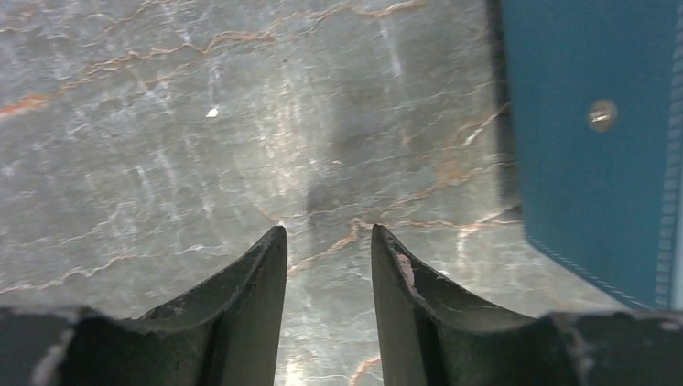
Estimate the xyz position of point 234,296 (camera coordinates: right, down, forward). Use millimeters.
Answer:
(-23, 22, 84)

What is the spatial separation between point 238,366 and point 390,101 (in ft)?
0.40

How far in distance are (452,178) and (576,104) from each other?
0.06 m

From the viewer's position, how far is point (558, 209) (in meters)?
0.14

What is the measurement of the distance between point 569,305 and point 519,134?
0.281 feet

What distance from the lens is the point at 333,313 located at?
19.2 centimetres

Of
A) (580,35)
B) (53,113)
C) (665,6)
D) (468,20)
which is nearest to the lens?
(665,6)

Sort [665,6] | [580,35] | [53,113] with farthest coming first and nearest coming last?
[53,113] > [580,35] > [665,6]

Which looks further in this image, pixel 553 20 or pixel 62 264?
pixel 62 264

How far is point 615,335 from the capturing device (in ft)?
0.11

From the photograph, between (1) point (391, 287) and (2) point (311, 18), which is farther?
(2) point (311, 18)

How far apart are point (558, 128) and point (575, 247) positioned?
0.04 m

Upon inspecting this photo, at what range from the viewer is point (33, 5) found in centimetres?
16.5

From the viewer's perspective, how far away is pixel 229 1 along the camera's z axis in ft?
0.52

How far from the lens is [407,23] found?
15.7 centimetres

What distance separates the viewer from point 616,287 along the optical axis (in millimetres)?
112

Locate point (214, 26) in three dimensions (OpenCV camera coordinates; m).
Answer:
(-0.053, -0.070, 0.162)

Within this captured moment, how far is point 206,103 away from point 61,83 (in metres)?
0.07

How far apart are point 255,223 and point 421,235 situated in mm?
76

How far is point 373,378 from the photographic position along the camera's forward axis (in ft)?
0.65

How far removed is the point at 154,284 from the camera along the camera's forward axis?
0.640ft

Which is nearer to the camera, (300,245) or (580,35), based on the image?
(580,35)

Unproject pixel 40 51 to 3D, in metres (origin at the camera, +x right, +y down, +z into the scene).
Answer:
(-0.134, -0.063, 0.170)
